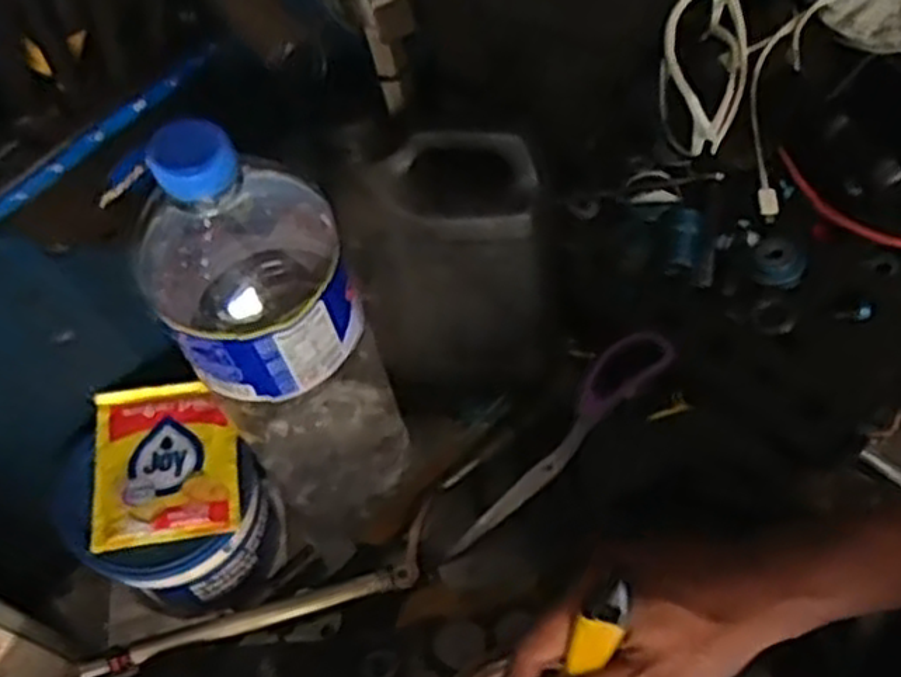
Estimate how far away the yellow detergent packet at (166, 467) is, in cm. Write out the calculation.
Edges: (166, 384), (166, 544)
Physical size ≈ 9.0 cm
Size in pixels = 544 - 384 = 160 px
Focal length ≈ 940 px
Depth = focal length × physical size / size in pixels = 940 × 9.0 / 160 = 52.9 cm
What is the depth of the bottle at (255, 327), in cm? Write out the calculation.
Edges: (153, 134), (395, 488)
Physical size ≈ 22.5 cm
Size in pixels = √((395 - 153)² + (488 - 134)²) = 429 px
Depth = focal length × physical size / size in pixels = 940 × 22.5 / 429 = 49.3 cm
